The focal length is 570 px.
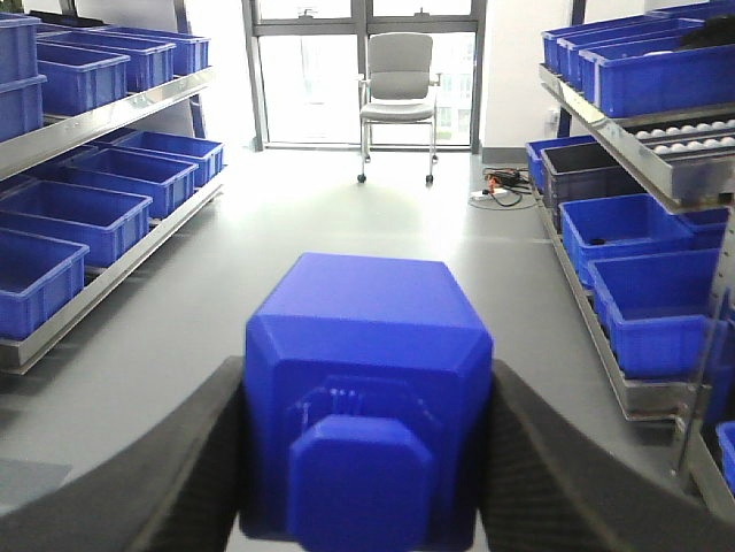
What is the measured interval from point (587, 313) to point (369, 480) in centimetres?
176.8

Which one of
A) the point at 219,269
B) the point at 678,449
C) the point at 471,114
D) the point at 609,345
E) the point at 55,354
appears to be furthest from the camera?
the point at 471,114

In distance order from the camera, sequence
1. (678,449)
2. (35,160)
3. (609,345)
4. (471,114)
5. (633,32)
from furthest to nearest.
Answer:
(471,114), (633,32), (35,160), (609,345), (678,449)

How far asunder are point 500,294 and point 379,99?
206.0 centimetres

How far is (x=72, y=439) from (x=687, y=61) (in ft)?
6.372

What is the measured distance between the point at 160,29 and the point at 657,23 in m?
2.406

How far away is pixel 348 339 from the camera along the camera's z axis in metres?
0.097

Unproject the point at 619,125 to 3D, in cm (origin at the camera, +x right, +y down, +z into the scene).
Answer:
(69.1, -35.8, 155.4)

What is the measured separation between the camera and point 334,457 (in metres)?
0.089

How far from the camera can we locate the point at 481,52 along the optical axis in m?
3.961

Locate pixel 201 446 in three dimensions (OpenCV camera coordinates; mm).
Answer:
(-23, 27, 81)

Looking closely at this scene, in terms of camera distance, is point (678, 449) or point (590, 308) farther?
point (590, 308)

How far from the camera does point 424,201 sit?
10.804ft

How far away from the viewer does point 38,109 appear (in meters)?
1.658

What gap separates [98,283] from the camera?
1.977 m

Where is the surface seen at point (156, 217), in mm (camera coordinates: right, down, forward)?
(-907, -172, 2475)

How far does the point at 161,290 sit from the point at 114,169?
77.4 cm

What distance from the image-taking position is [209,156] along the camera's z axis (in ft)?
9.560

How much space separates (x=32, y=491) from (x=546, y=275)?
193.7 centimetres

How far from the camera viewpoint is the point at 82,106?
1.864 meters

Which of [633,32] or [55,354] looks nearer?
[55,354]

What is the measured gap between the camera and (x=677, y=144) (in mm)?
1352

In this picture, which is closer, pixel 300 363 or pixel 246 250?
pixel 300 363
